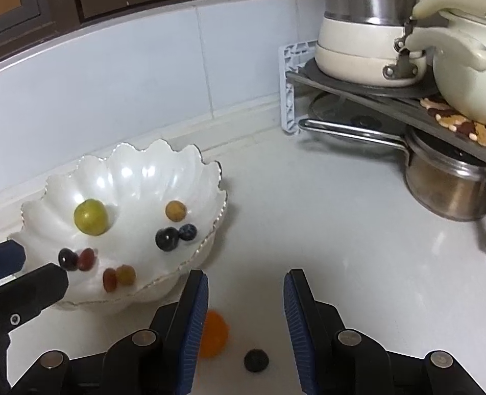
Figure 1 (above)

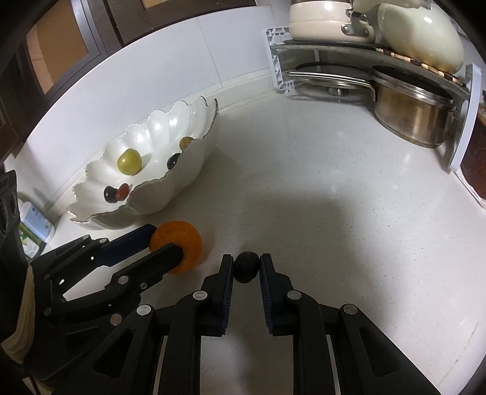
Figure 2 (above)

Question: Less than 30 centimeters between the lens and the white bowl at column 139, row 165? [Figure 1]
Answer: No

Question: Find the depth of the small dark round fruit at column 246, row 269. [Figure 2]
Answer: 11.1 centimeters

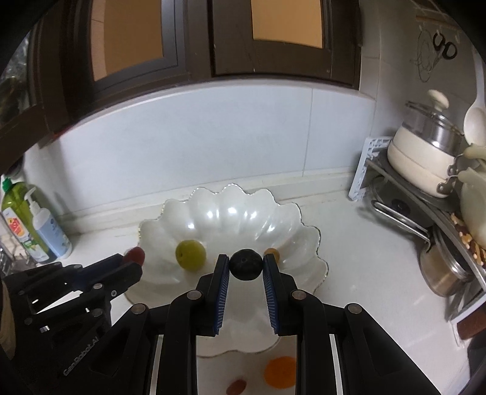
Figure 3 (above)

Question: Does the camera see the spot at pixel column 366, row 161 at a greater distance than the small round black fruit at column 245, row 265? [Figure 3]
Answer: Yes

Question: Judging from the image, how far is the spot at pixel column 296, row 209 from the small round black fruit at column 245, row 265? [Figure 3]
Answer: 20.2 centimeters

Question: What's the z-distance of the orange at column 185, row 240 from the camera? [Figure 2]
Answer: 14.0 centimeters

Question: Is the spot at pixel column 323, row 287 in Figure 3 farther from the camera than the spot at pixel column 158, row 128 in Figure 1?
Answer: No

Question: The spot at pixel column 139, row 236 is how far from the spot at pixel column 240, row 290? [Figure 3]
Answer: 18.1 centimeters

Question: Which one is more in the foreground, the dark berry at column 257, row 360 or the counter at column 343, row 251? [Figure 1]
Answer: The dark berry

